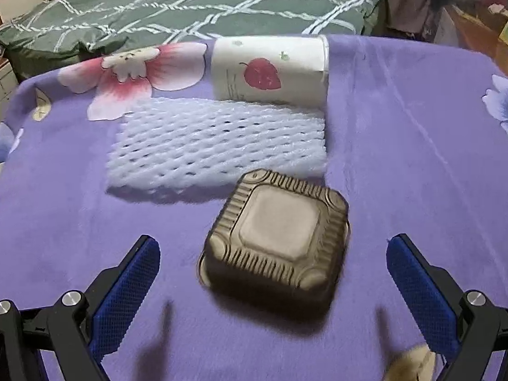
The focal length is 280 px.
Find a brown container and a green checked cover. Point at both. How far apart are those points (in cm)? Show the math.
Brown container: at (276, 243), depth ≈ 11.8 cm
Green checked cover: at (166, 0), depth ≈ 109.3 cm
Gap across the image ≈ 92.9 cm
Depth gap = 109.3 - 11.8 = 97.5 cm
Distance = sqrt(gap across the image^2 + depth gap^2) = sqrt(92.9^2 + 97.5^2) = 134.7 cm
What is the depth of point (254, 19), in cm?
81.9
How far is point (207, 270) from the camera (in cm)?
12.4
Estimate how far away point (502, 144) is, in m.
0.208
